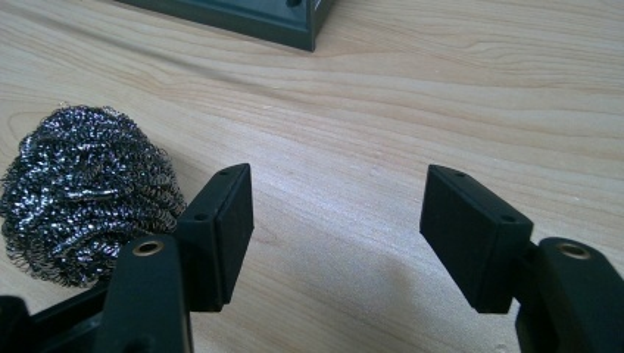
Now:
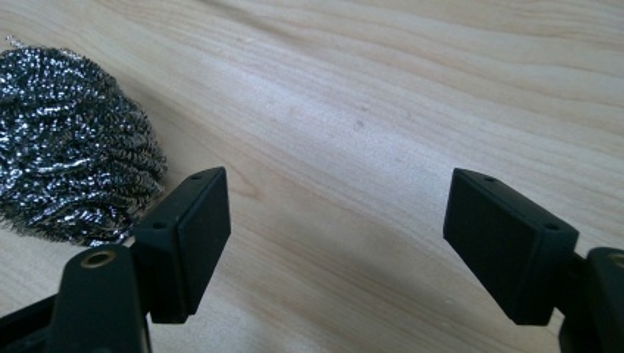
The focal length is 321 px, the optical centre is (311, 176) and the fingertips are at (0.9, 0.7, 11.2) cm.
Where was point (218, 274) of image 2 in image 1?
[234, 327]
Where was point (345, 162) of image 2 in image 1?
[359, 204]
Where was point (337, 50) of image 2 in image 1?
[347, 110]
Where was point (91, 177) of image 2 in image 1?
[116, 209]
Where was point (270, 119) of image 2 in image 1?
[286, 170]
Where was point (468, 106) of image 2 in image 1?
[478, 148]
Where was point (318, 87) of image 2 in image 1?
[331, 141]
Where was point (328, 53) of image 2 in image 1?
[339, 113]
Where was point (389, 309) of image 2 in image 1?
out of view
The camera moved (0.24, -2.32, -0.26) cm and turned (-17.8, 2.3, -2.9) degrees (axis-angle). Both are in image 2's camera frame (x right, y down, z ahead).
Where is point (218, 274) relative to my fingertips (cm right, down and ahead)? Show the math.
Match in image 1: (234, 327)
Lens distortion: small
With the camera's turn undone = (234, 327) rotated by (17.8, -2.3, 2.9) degrees = (223, 215)
Shift in y = 215 - 274 = -59 px
Pixels from centre = 215 - 176 = 39 px
Depth = (focal length · move down - pixels from centre · move ahead) / shift = (321 · (-2.32) - 39 · (-0.26)) / (-59) = (-744.72 - (-10.14)) / (-59) = -734.58 / (-59) = 12.5 cm
Right of the camera = (x - centre x) · depth / focal length = (218 - 311) · 12.5 / 321 = -3.6 cm
Down from the camera = (y - centre y) · depth / focal length = (274 - 176) · 12.5 / 321 = 3.8 cm
From the fingertips = (right, down, depth) - fingertips = (-3.6, 3.8, 12.5) - (0.9, 0.7, 11.2) = (-4.5, 3.1, 1.3) cm
Would the fingertips close on that exact spot? no
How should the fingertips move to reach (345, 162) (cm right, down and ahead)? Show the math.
Match in image 1: (359, 204)
Lens distortion: small
With the camera's turn undone = (359, 204) rotated by (17.8, -2.3, 2.9) degrees = (348, 105)
Shift in y = 105 - 162 = -57 px
Pixels from centre = 105 - 176 = -71 px
Depth = (focal length · move down - pixels from centre · move ahead) / shift = (321 · (-2.32) - (-71) · (-0.26)) / (-57) = (-744.72 - 18.46) / (-57) = -763.18 / (-57) = 13.4 cm
Right of the camera = (x - centre x) · depth / focal length = (345 - 311) · 13.4 / 321 = 1.4 cm
Down from the camera = (y - centre y) · depth / focal length = (162 - 176) · 13.4 / 321 = -0.6 cm
From the fingertips = (right, down, depth) - fingertips = (1.4, -0.6, 13.4) - (0.9, 0.7, 11.2) = (0.5, -1.3, 2.2) cm
Would the fingertips close on that exact spot? no
